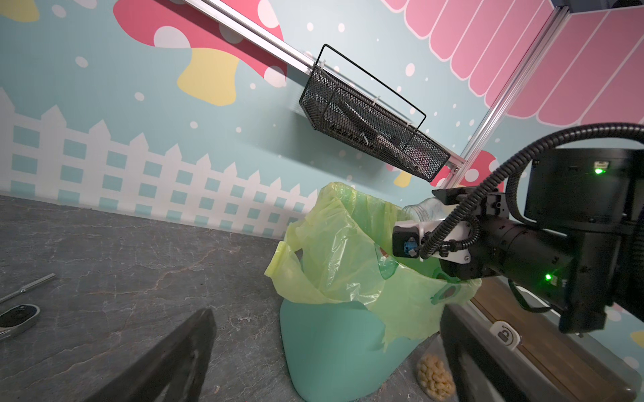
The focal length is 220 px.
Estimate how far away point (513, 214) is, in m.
0.247
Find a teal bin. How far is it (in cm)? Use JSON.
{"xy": [340, 363], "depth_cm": 29.2}
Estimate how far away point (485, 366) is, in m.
0.069
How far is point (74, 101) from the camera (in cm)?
39.4
